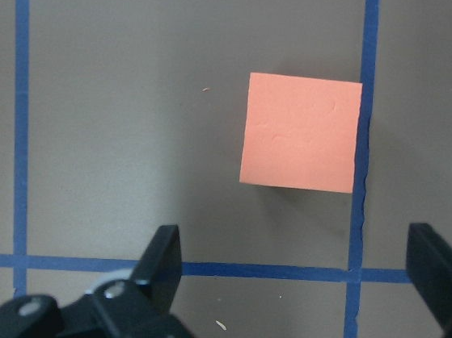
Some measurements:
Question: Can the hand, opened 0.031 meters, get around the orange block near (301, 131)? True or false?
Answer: false

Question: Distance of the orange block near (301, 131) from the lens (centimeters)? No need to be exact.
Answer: 20

